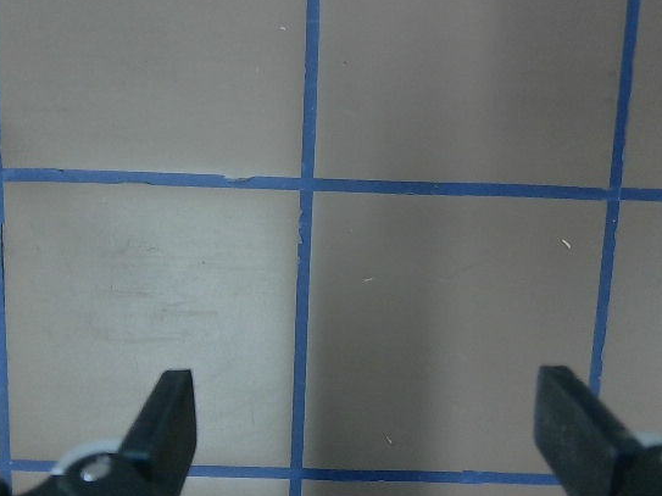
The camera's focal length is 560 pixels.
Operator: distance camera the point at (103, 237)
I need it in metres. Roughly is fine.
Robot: 0.44
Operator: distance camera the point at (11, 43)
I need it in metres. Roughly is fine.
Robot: 0.43
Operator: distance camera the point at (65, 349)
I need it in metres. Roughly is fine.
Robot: 0.45
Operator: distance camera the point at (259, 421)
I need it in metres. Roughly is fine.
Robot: 0.45
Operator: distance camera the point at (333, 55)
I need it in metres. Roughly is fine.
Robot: 0.44
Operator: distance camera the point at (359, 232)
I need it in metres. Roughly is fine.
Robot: 0.45
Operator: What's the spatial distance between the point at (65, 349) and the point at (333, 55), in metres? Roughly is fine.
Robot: 0.32
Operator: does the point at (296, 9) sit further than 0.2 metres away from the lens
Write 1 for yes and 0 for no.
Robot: 1
